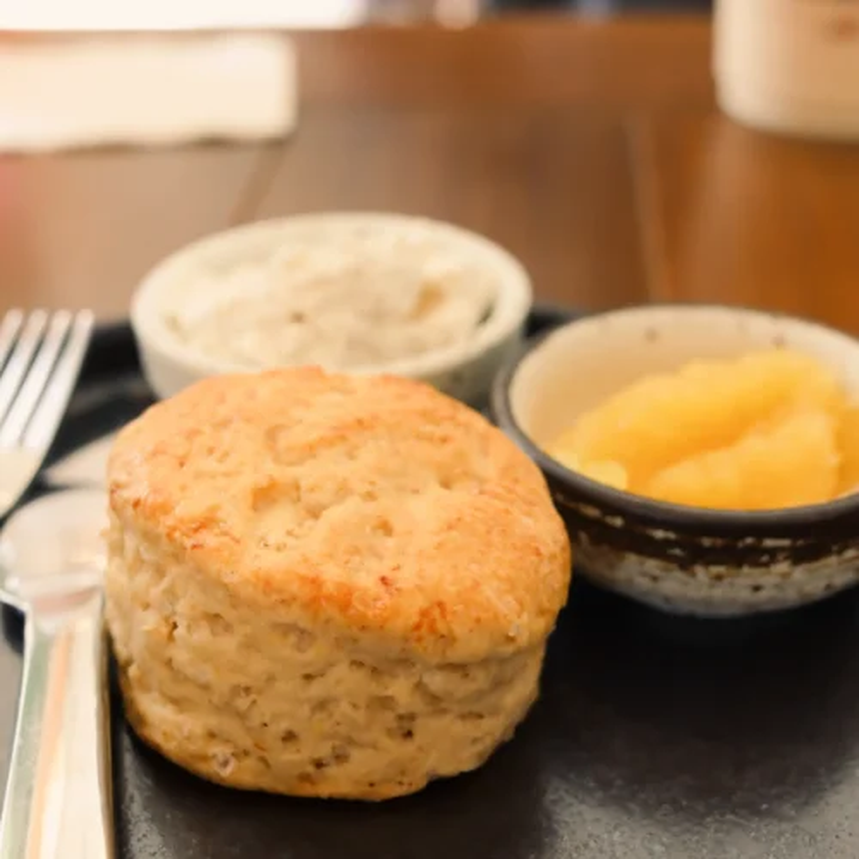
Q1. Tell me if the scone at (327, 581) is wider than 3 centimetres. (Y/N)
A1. Y

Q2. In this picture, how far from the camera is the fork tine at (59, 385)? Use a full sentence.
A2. The fork tine at (59, 385) lies at roughly 33.8 centimetres from the camera.

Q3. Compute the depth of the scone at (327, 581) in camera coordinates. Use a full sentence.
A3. From where the picture was taken, the scone at (327, 581) is about 24.5 centimetres away.

